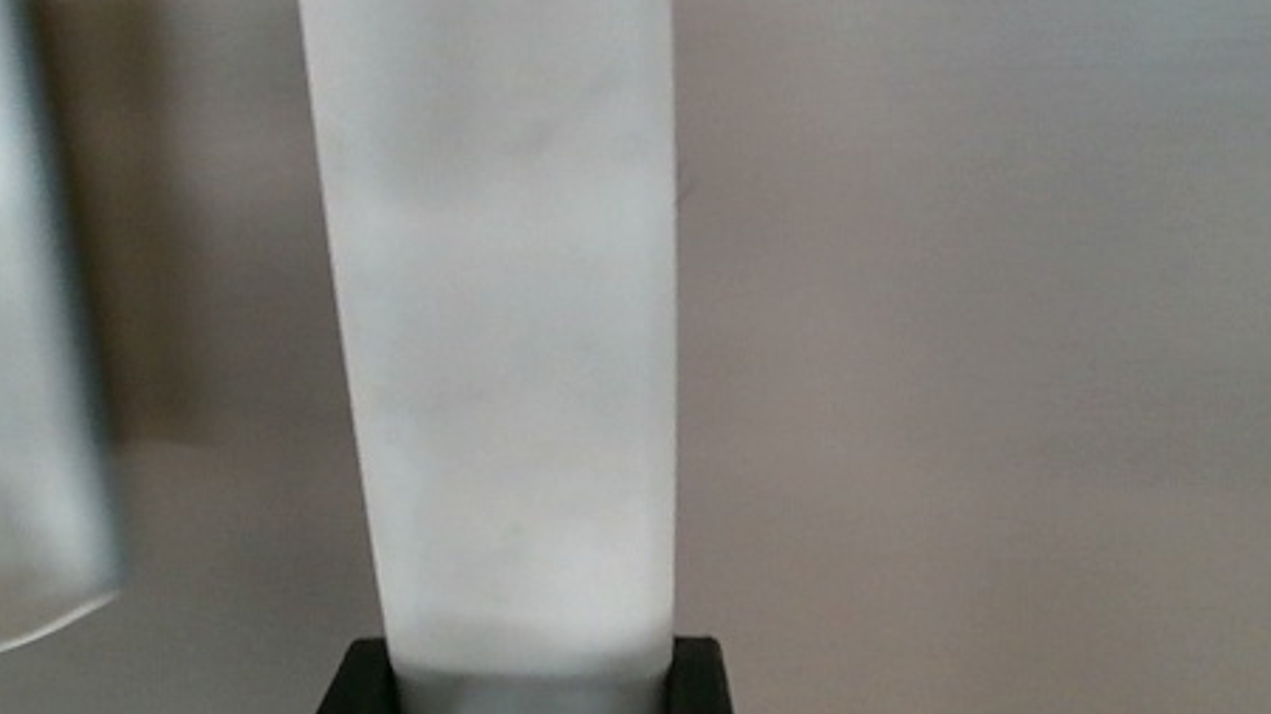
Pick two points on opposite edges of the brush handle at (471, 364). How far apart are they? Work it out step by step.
True span ≈ 4.2 cm
Edge pixels: (349, 369), (673, 358)
Span in the image = √((673 - 349)² + (369 - 358)²) = 324 px
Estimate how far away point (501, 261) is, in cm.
13.1
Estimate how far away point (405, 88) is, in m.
0.125
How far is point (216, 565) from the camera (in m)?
0.361
